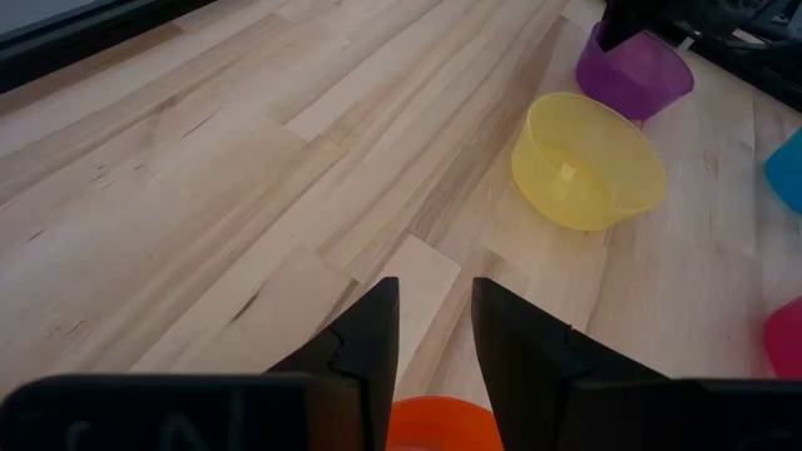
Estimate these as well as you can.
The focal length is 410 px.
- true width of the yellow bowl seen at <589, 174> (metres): 0.110
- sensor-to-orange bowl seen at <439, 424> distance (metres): 0.210
